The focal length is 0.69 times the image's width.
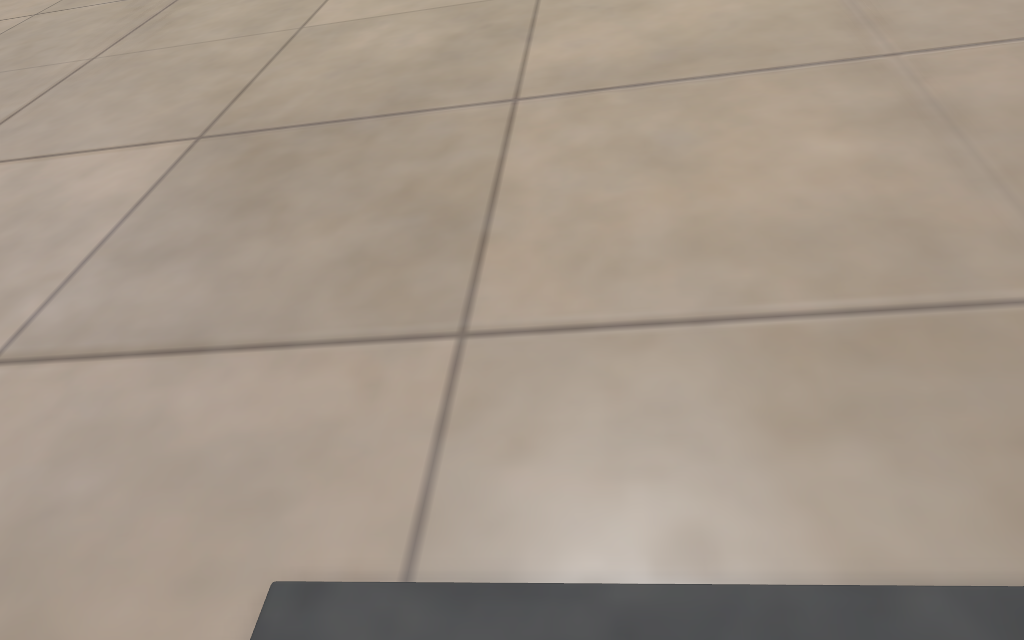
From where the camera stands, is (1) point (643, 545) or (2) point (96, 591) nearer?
(1) point (643, 545)

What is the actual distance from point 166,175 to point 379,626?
49.7cm

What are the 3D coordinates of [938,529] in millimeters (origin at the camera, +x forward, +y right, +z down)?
(258, 154, 76)

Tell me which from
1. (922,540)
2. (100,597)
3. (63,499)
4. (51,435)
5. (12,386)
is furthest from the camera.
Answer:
(12,386)

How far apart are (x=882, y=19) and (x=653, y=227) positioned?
14.00 inches

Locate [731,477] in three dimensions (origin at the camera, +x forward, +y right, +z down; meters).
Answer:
(0.289, 0.089, 0.064)

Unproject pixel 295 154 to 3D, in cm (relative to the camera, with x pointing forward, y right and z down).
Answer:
(60.1, -18.3, -14.0)

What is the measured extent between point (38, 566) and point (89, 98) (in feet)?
2.221

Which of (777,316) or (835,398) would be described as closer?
(835,398)

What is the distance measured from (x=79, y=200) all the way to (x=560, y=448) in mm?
509

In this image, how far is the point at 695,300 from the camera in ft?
1.229

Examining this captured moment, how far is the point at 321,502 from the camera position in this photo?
314mm

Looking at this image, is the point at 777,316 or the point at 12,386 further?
the point at 12,386

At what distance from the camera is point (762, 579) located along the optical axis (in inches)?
10.01

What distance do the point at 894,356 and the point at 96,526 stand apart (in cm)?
37.2

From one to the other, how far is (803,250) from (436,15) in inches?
23.61

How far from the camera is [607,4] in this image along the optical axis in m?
0.762

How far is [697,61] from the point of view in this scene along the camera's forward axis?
0.609 metres

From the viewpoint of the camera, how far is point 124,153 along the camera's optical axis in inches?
26.31

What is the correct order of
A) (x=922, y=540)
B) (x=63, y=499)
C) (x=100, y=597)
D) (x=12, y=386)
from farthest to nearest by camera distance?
(x=12, y=386)
(x=63, y=499)
(x=100, y=597)
(x=922, y=540)

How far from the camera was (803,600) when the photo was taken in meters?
0.234

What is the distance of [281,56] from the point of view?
81.4 cm

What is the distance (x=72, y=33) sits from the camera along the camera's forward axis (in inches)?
42.26
